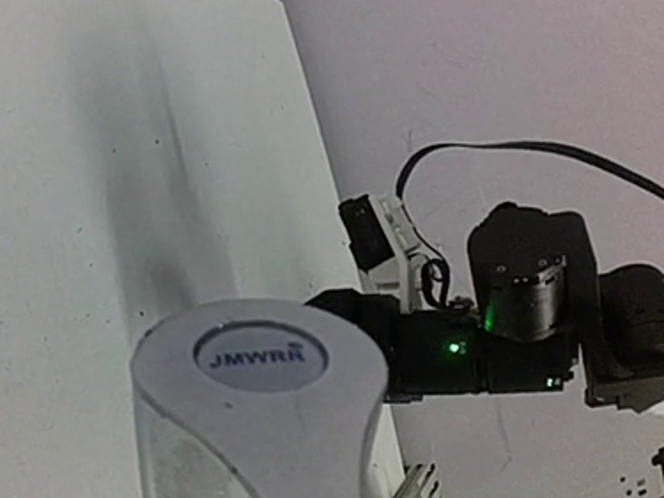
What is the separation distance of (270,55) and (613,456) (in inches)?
27.75

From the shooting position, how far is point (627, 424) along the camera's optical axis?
2.397ft

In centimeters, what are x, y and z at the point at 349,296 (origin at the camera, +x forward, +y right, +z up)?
(36.0, 1.1, -2.8)

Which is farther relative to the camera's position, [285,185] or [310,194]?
[310,194]

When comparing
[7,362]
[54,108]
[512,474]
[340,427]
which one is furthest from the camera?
[512,474]

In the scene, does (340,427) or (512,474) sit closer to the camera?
(340,427)

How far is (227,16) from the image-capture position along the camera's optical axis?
65.6cm

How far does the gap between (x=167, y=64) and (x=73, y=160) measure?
0.177 metres

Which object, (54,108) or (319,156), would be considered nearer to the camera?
(54,108)

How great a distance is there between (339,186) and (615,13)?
0.459 metres

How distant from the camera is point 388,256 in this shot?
1.334ft

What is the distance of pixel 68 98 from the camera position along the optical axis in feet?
1.271

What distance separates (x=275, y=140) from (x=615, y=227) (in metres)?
0.445

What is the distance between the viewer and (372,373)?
73 mm

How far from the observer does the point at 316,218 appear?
2.408 ft

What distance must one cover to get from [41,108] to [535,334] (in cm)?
33.9

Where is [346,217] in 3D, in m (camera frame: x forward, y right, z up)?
(0.420, 0.010, 0.022)

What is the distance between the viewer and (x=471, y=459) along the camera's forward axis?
81.3cm

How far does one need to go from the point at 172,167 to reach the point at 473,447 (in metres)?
0.583

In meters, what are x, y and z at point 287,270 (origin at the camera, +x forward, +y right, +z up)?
(0.631, -0.046, -0.022)

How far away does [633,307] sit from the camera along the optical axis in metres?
0.333

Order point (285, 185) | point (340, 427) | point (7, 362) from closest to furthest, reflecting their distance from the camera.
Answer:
1. point (340, 427)
2. point (7, 362)
3. point (285, 185)

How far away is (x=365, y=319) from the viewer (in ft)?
1.184
